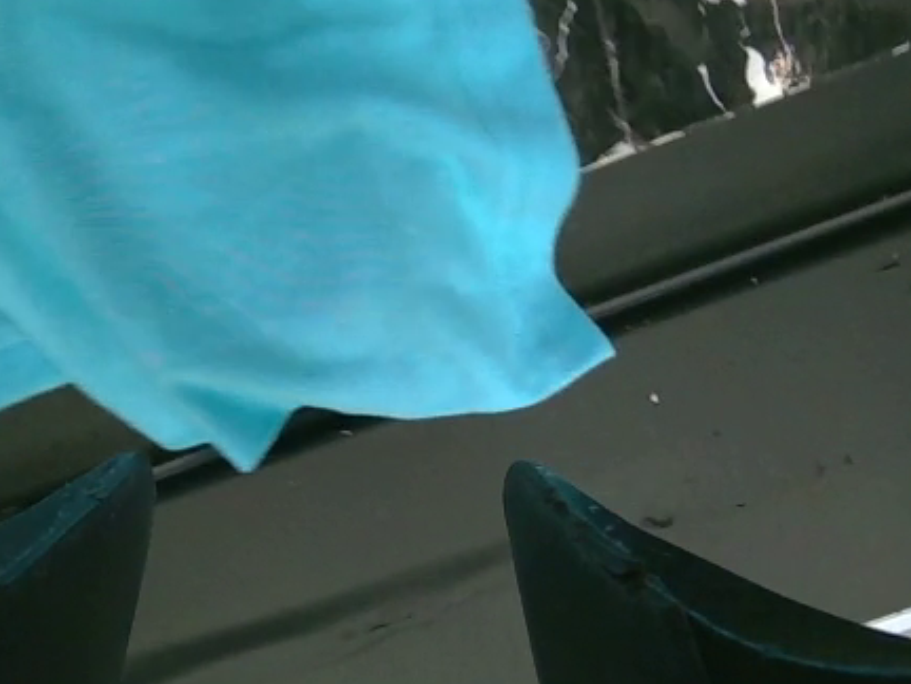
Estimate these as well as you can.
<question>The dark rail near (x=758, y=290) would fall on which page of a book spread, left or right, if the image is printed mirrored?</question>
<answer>left</answer>
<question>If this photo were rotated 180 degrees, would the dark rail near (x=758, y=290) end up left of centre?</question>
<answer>yes</answer>
